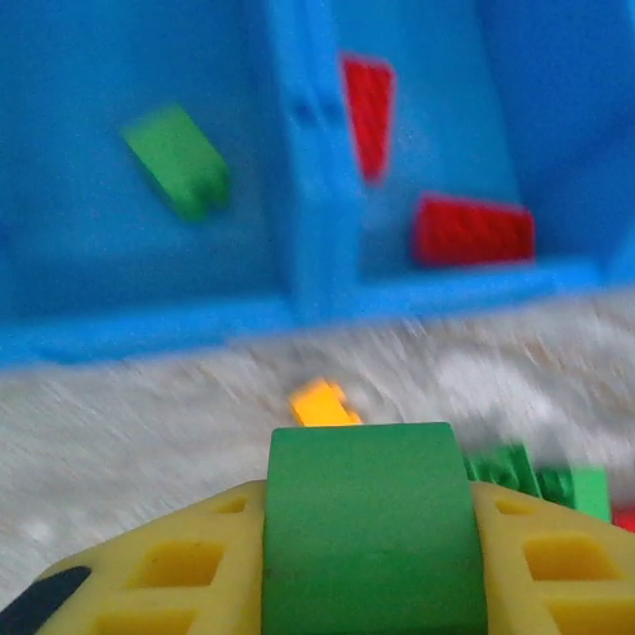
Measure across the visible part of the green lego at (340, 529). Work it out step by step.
True size: about 3.0 cm
Opposite edges: (265, 529), (476, 529)
Size in the image = 476 - 265 = 211 px
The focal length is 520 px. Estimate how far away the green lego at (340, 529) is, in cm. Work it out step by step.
Distance = focal length * true size / size in the image = 520 * 3.0 / 211 = 7.4 cm
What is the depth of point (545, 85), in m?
0.282
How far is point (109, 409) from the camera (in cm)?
25.2
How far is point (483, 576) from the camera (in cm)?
7.0
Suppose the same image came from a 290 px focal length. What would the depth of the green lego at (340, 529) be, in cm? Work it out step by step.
Distance = focal length * true size / size in the image = 290 * 3.0 / 211 = 4.1 cm
